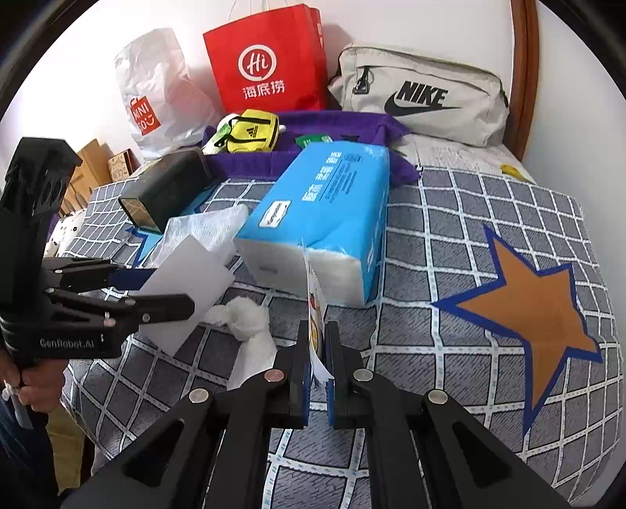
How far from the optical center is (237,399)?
0.199ft

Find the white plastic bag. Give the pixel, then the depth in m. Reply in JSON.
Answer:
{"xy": [155, 98], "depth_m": 0.333}

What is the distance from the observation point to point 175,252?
153 mm

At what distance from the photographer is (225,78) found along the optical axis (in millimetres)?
378

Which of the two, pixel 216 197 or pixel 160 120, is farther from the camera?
pixel 160 120

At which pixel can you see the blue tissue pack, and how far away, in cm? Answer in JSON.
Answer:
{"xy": [329, 203], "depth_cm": 15.7}

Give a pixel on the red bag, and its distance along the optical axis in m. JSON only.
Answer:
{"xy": [270, 67], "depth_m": 0.352}

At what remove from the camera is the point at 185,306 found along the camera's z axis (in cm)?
14.3

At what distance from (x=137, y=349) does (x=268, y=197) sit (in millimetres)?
180

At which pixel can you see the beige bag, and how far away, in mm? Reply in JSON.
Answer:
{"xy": [419, 98], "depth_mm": 322}

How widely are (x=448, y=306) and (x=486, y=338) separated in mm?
39

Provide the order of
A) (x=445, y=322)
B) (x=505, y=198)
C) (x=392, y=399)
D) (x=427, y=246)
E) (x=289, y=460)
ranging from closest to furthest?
(x=392, y=399), (x=289, y=460), (x=445, y=322), (x=427, y=246), (x=505, y=198)

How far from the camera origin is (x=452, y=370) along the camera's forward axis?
0.121 m

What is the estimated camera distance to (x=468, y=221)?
0.701ft

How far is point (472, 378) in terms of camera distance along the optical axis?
0.116 metres

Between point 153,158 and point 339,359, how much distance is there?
2.222ft

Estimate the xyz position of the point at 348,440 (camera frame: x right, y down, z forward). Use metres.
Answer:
(0.016, 0.093, 0.105)

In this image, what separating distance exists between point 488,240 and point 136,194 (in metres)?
0.398

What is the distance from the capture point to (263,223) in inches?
6.11

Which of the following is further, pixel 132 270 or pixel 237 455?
pixel 132 270

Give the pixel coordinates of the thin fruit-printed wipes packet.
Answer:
(315, 313)

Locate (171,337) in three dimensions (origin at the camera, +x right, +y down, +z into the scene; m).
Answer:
(-0.104, 0.050, 0.144)
